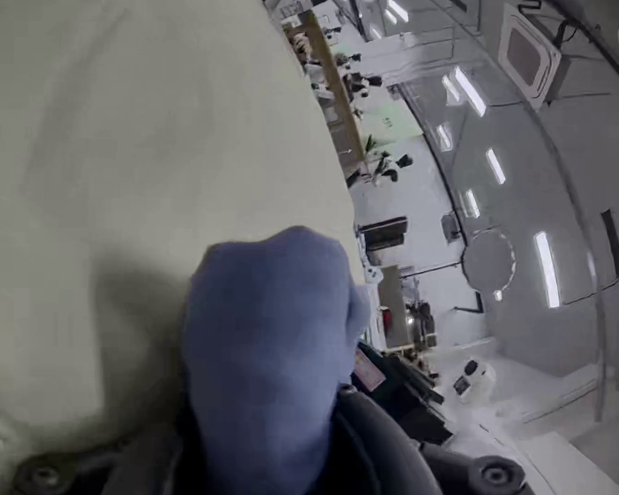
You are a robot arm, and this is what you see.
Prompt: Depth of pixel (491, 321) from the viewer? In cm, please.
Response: I'd say 726 cm.

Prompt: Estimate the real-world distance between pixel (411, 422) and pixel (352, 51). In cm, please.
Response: Roughly 736 cm.

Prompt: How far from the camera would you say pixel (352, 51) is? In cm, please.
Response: Somewhere near 544 cm.

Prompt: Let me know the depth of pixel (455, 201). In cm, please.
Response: Somewhere near 851 cm.

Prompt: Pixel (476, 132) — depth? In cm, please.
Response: It's 689 cm away.

